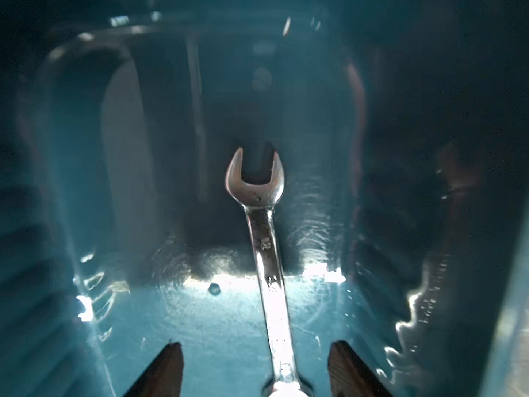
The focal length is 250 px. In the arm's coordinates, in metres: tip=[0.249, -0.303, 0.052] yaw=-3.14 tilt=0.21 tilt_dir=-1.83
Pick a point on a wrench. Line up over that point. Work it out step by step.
Wrench: pixel (267, 270)
Spot straight below the gripper: (252, 301)
Error right in the image: about 0.007 m
Error up in the image: about 0.017 m
Image right, in the arm's axes = (cos(yaw), sin(yaw)) = (cos(-3.14), sin(-3.14)) = (-1.000, -0.002)
Image up, in the arm's axes = (-sin(yaw), cos(yaw)) = (0.002, -1.000)
Move = error right * image right + error up * image up = 0.007 * (-1.000, -0.002) + 0.017 * (0.002, -1.000) = (-0.007, -0.017) m
Target = tip + move = (0.249, -0.303) + (-0.007, -0.017) = (0.242, -0.320) m
Distance to move = sqrt((-0.007)^2 + (-0.017)^2) = 0.018 m
Lined up to begin with (within 0.02 m)? 0.018 < 0.02, so yes
